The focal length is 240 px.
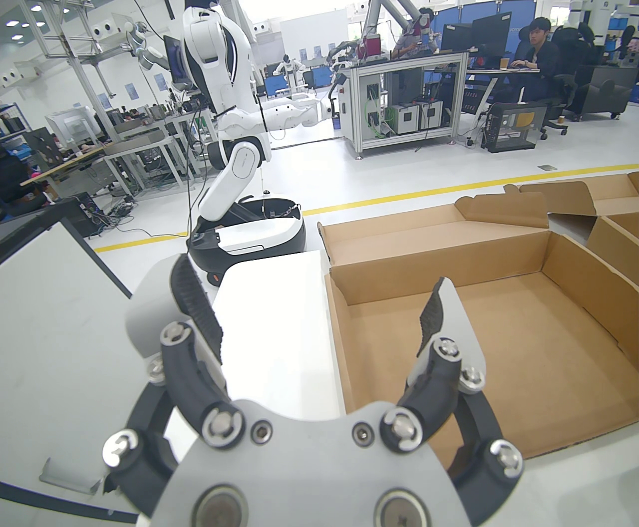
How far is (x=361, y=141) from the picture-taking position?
2.817 metres

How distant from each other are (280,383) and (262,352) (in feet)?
0.168

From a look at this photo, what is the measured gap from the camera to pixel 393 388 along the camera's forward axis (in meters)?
0.251

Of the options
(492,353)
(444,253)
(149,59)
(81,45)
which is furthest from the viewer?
(81,45)

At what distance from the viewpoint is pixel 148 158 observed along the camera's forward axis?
3482mm

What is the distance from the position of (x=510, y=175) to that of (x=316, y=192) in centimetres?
175.2

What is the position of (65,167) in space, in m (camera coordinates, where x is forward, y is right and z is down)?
(2.677, -2.986, -1.205)

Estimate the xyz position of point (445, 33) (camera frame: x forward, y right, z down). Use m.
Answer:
(2.516, 1.537, -2.677)

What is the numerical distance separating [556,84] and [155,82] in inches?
223.91

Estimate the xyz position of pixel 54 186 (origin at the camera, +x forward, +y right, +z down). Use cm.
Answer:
(245.7, -288.1, -89.3)

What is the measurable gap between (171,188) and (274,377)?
368.7 centimetres

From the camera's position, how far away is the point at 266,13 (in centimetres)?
388.1

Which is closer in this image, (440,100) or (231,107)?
(231,107)

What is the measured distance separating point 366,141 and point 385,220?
2.718m

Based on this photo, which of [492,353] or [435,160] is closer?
[492,353]

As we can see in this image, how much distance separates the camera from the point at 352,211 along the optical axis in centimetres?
202.2

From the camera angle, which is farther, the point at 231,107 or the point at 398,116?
the point at 398,116

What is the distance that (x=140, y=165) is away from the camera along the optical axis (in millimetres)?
3424

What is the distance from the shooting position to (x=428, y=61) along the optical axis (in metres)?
2.323

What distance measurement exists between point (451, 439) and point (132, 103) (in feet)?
19.526

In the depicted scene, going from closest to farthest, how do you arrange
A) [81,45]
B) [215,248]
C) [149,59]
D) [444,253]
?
[444,253] → [215,248] → [149,59] → [81,45]

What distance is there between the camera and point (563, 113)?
2514 millimetres

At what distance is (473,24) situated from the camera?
216.1 centimetres
